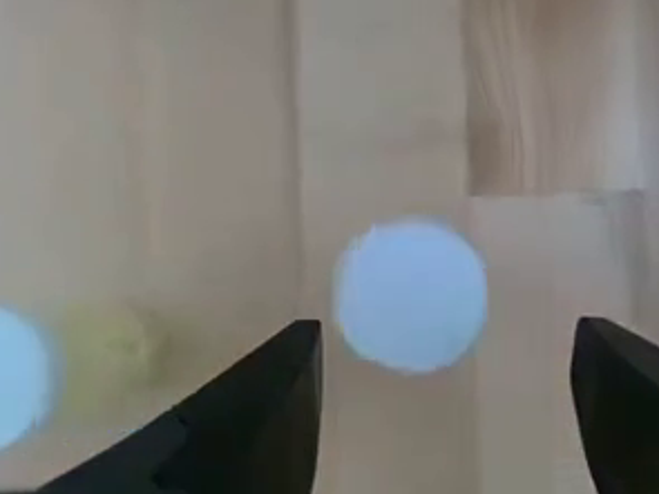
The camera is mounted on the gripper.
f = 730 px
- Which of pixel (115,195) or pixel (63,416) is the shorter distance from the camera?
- Pixel (63,416)
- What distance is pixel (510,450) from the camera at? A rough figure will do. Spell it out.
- Eighteen centimetres
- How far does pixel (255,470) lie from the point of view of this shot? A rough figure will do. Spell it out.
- Seven centimetres
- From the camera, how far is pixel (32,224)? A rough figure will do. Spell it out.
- Twenty centimetres
